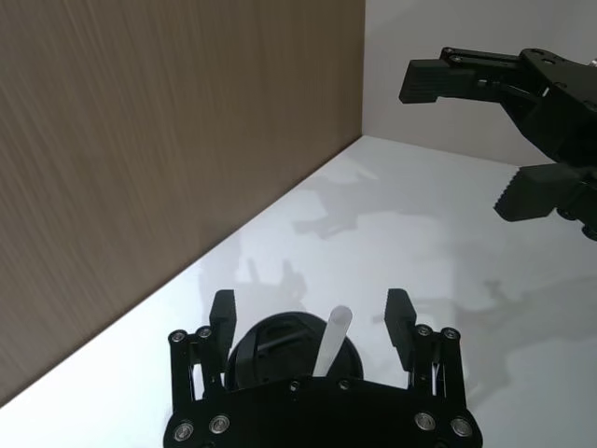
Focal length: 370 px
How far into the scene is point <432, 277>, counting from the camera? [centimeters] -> 43.0 cm
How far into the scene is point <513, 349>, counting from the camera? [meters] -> 0.348 m
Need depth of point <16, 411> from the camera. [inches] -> 12.9 in
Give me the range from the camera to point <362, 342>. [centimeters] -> 36.9 cm
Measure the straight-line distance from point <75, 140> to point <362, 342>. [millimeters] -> 324 mm
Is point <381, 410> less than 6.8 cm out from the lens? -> no
